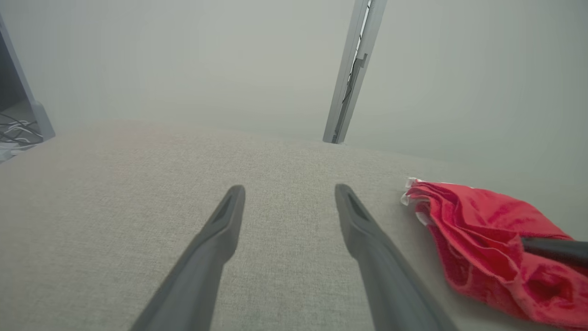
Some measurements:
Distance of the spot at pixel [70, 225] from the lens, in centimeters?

Approximately 19.3 centimeters.

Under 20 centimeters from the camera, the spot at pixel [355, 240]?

Yes.

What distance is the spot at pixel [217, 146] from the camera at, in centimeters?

Approximately 34.5 centimeters.

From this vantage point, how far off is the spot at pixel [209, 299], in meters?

Approximately 0.066 meters.

